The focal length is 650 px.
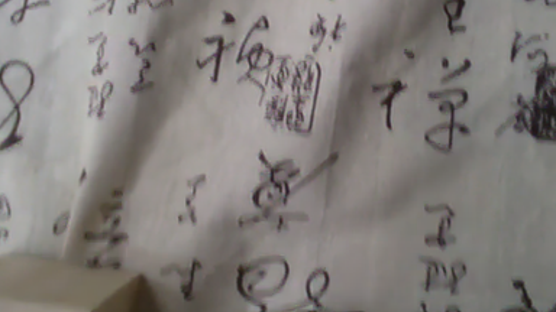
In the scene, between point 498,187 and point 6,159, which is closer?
point 498,187

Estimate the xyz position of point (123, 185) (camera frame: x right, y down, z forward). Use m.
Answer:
(-0.068, 0.013, 0.293)

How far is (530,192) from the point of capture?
274 millimetres

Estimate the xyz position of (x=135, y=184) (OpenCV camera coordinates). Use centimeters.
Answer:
(-6.2, 1.2, 29.3)

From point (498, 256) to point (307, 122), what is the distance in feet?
0.33

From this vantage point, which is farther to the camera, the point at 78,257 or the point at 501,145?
the point at 78,257

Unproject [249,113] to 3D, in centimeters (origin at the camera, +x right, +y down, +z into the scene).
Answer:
(-1.2, -1.9, 28.7)

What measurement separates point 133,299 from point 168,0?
0.430ft

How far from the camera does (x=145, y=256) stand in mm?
293

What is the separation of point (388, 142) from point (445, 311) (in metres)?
0.08

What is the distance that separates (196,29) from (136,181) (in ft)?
0.23

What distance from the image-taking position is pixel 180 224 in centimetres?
29.1

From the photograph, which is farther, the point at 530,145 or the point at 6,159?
the point at 6,159

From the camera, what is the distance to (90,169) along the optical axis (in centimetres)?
29.5

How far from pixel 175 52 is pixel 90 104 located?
4.4 centimetres

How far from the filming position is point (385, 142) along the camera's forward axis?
0.919ft

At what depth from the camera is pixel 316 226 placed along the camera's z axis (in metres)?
0.28

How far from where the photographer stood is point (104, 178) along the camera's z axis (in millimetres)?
294

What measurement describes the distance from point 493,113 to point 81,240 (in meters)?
0.19

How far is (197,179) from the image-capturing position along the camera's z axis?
0.29 metres

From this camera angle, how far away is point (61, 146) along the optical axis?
0.972 feet
